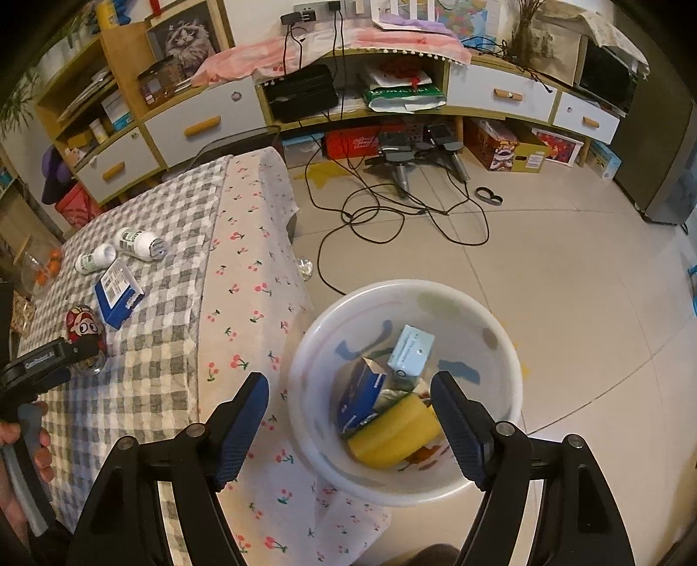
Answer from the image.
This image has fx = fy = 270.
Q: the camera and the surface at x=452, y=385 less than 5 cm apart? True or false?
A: false
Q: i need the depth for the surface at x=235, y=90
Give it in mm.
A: 497 mm
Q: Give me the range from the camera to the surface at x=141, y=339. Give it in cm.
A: 22.0 cm
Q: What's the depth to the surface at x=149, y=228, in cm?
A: 30.6 cm
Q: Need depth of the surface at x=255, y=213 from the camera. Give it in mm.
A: 293 mm
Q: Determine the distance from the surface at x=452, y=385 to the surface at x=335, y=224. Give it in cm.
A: 65.0 cm
